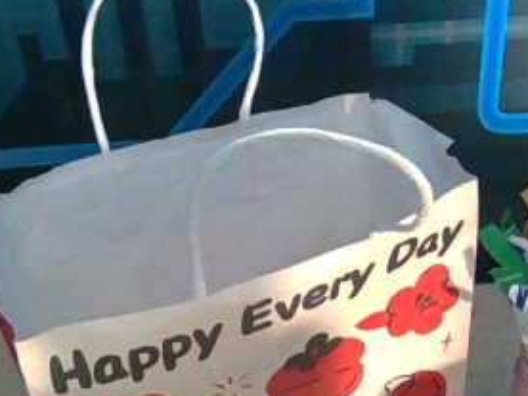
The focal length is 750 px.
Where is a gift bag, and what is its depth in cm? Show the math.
Pixel: (230, 305)
Edges: (18, 359), (473, 179)
Span in the image = sqrt((473 - 18)^2 + (359 - 179)^2) = 489 px
True span: about 20.0 cm
Depth = focal length * true span / span in the image = 750 * 20.0 / 489 = 30.7 cm
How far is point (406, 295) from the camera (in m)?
0.346
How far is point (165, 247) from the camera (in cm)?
38.8
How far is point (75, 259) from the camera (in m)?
0.363
